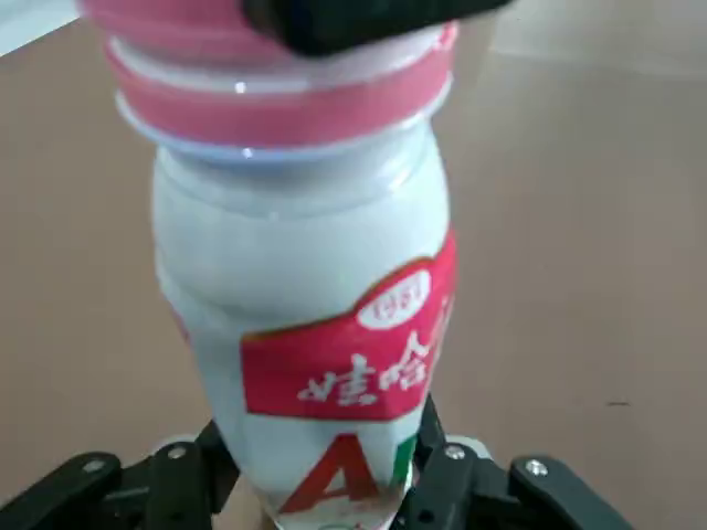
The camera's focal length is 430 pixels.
Input: Is it more than 3 cm from the camera to the spot at pixel (200,265)? Answer yes or no.
Output: yes
Input: which one closer to camera, the spot at pixel (440,472) or the pink-red label @ (354,353)?
Output: pink-red label @ (354,353)
Input: which one closer to camera, the spot at pixel (29,513) or the spot at pixel (101,434)?
Output: spot at pixel (29,513)
Input: Estimate the depth separation of the spot at pixel (87,241) relative to the spot at pixel (578,438). (in centimetres) Just the number.
Output: 9.0
Input: Estimate the camera's range to the spot at pixel (199,437). (in centimetres) Just the number.
Output: 11.6
